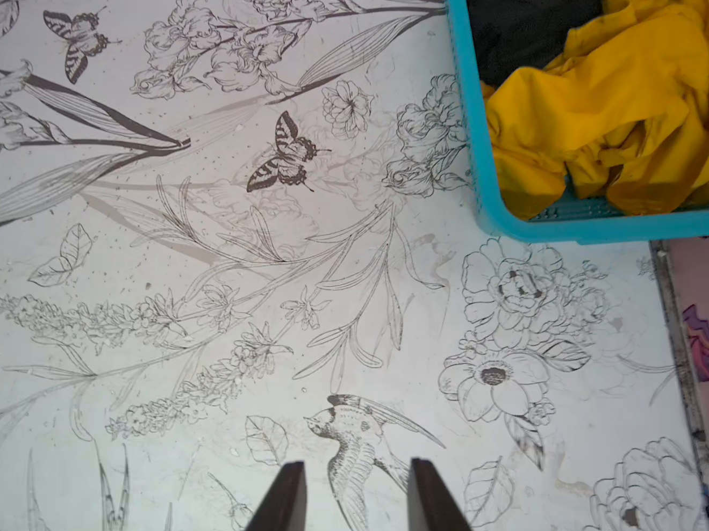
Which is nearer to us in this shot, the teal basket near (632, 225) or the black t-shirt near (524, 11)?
teal basket
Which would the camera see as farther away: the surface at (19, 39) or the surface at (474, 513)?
surface at (19, 39)
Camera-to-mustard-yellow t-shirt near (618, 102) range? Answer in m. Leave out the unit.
0.263
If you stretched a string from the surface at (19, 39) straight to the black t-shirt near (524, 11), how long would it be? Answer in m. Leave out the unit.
0.518
